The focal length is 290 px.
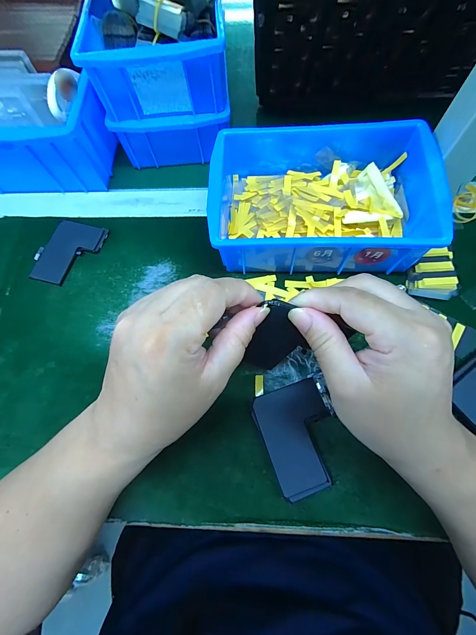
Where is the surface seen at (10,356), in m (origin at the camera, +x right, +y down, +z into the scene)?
(-0.222, 0.038, 0.280)

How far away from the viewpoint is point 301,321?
0.169 m

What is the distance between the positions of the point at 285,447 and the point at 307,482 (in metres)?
0.029

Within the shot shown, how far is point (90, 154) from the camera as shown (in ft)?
1.007

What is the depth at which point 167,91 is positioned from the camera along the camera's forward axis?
0.276 m

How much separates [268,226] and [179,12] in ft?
0.645

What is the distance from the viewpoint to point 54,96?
303 millimetres

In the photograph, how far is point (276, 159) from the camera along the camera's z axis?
0.314 m

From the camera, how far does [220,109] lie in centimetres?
29.7

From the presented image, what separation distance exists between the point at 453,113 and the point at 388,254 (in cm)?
12.6

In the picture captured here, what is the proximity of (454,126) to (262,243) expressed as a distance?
0.186 metres

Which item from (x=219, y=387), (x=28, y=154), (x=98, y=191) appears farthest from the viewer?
(x=98, y=191)

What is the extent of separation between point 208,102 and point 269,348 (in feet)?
0.824

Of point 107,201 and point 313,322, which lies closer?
point 313,322

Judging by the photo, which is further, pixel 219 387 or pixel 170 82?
pixel 170 82

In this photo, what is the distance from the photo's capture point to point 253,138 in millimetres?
294

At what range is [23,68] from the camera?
317 millimetres

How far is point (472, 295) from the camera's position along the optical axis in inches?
10.94

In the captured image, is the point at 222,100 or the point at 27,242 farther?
the point at 27,242

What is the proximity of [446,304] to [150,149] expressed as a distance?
35.8 cm

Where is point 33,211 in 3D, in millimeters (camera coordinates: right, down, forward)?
(-247, -127, 344)

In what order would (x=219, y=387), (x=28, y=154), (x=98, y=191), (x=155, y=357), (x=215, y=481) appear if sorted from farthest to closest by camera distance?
(x=98, y=191)
(x=28, y=154)
(x=215, y=481)
(x=219, y=387)
(x=155, y=357)

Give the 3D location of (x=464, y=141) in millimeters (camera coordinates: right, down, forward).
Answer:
(185, -144, 233)
